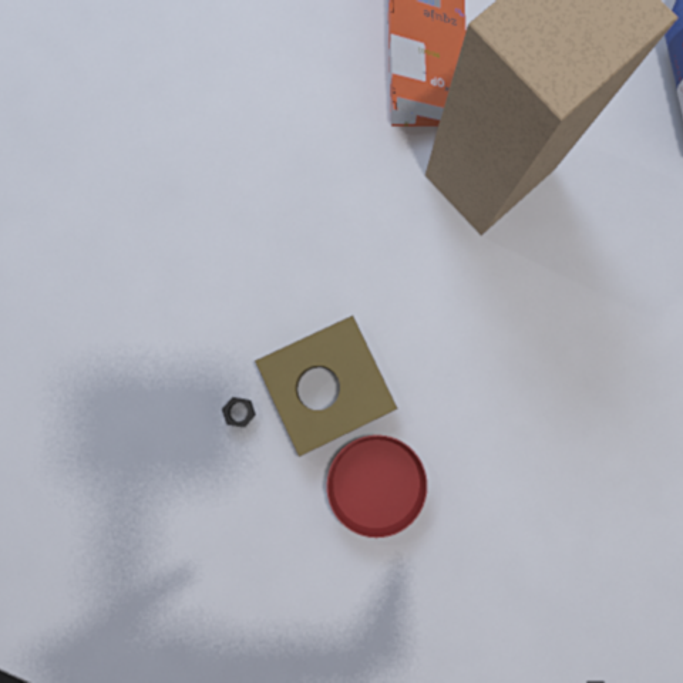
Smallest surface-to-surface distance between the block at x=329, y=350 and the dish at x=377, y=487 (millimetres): 6 millimeters
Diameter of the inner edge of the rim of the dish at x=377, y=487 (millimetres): 65 millimeters
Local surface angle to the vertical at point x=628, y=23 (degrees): 90 deg
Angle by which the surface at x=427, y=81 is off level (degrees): 23 deg
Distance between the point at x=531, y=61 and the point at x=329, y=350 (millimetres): 215 millimeters
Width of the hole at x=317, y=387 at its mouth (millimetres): 30 millimeters
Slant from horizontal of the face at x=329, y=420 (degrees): 0 deg
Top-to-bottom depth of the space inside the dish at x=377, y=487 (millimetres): 15 millimeters
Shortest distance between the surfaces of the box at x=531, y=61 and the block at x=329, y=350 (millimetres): 111 millimeters
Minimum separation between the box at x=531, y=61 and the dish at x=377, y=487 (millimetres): 159 millimeters
